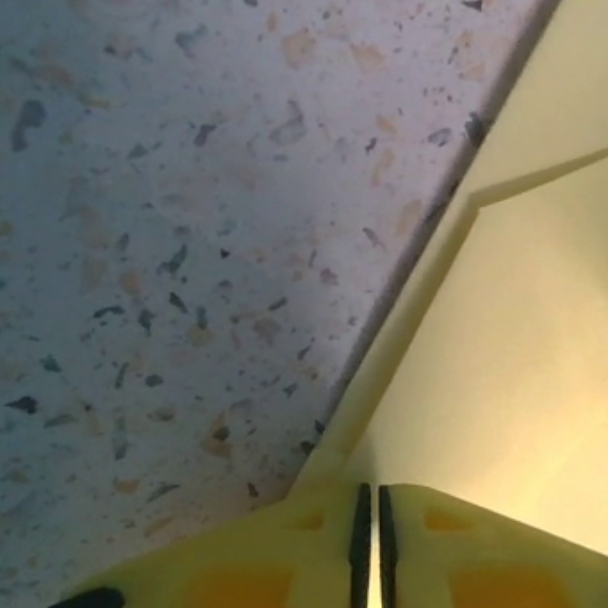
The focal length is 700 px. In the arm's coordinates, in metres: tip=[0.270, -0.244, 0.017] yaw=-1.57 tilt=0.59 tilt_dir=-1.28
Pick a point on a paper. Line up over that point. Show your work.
Paper: at (562, 353)
Where the gripper would land: (347, 489)
Offset right in the picture ≈ 0.038 m
Offset up in the picture ≈ 0.013 m
Picture right, in the arm's axes = (cos(yaw), sin(yaw)) = (cos(-1.57), sin(-1.57)) = (0.001, -1.000)
Picture up, in the arm's axes = (-sin(yaw), cos(yaw)) = (1.000, 0.001)
Move = offset right · picture right + offset up · picture up = 0.038 · (0.001, -1.000) + 0.013 · (1.000, 0.001) = (0.013, -0.038) m
New position = tip + move = (0.270, -0.244) + (0.013, -0.038) = (0.283, -0.282) m
Distance to move = √(0.013² + (-0.038)²) = 0.040 m
Lined up already (within 0.02 m)? 0.040 ≥ 0.02, so no
